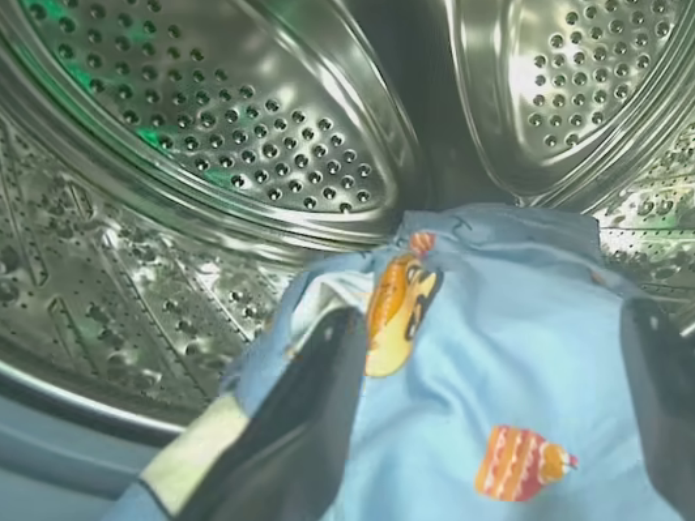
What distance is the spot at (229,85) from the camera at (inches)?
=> 17.4 inches
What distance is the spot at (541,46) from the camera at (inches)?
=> 16.0 inches
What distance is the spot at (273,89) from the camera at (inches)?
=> 17.4 inches
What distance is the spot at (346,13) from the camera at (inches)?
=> 15.9 inches
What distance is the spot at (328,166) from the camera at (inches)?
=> 18.6 inches
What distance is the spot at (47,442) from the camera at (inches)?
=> 8.8 inches
